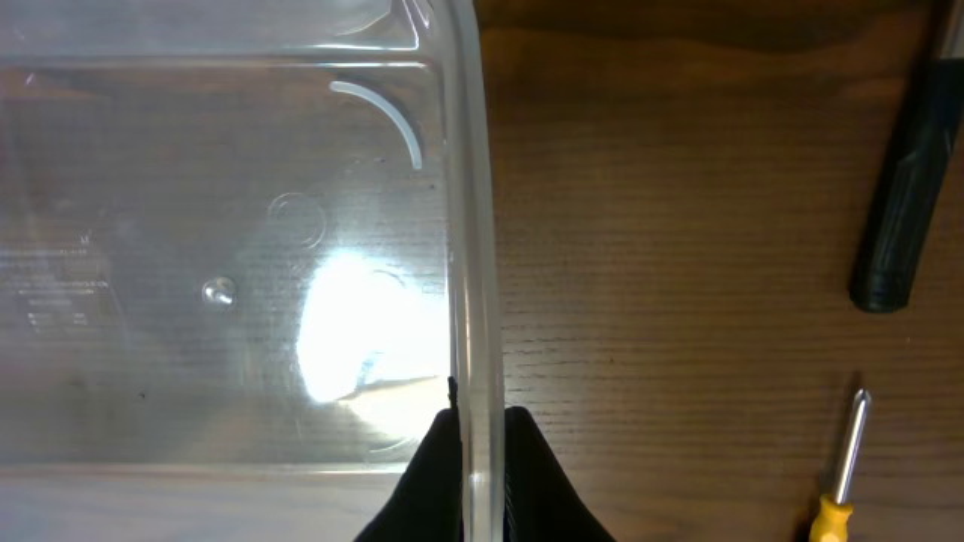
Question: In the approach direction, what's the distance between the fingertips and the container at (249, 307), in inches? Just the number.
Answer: 3.5

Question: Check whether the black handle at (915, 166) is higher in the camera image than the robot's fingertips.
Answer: yes

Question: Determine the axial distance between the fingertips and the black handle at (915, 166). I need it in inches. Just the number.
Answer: 3.3

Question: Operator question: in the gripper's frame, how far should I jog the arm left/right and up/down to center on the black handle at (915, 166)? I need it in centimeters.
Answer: right 14.0 and up 3.7

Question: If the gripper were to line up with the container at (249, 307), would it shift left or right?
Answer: left

